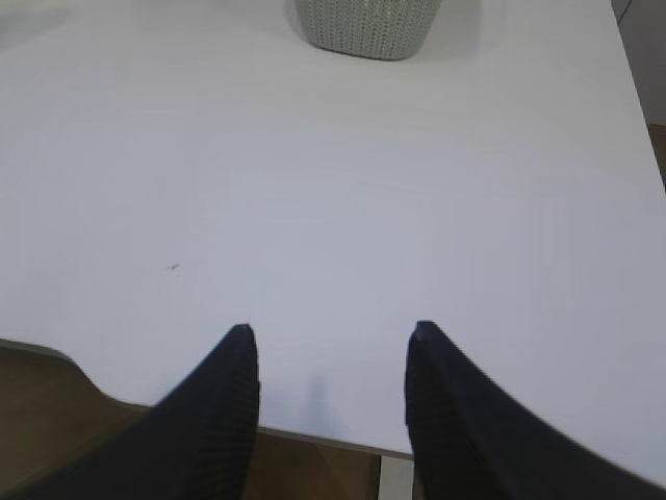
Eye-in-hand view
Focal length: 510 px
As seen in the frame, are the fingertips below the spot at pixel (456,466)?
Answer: No.
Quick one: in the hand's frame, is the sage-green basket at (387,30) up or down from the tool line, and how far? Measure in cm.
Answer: 4.4 cm up.
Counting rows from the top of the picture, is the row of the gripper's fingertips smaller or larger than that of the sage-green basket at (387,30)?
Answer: Larger.
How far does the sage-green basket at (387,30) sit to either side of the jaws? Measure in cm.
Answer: 6.3 cm right.
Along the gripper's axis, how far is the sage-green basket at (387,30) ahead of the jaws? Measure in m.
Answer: Roughly 0.421 m.
